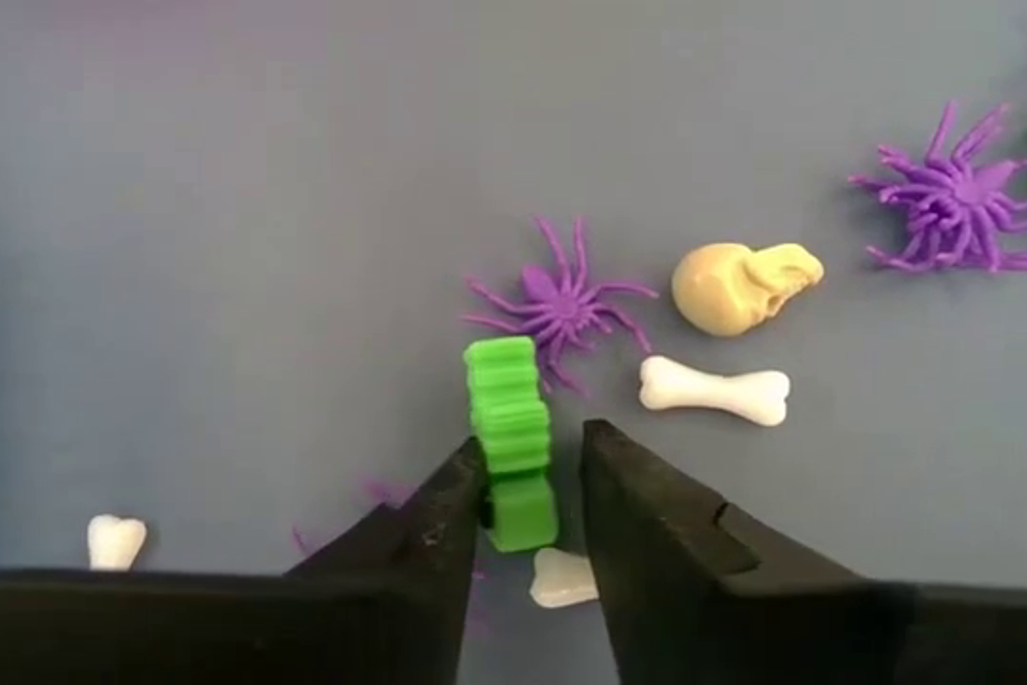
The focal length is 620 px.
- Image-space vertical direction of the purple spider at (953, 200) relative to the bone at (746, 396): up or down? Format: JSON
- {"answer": "up"}
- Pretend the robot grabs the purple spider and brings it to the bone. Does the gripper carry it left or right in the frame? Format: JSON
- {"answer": "left"}
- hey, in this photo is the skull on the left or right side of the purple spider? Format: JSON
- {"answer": "left"}
